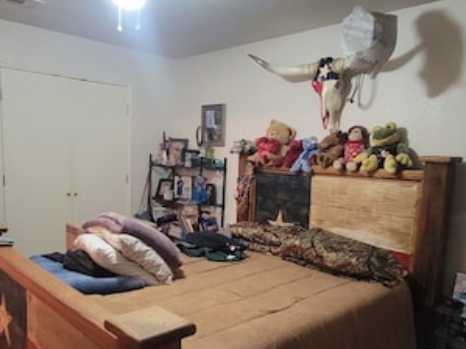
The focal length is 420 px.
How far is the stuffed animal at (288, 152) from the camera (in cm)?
325.2
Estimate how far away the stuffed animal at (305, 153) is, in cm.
315.8
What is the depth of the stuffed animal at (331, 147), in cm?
298.9
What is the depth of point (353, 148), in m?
2.861
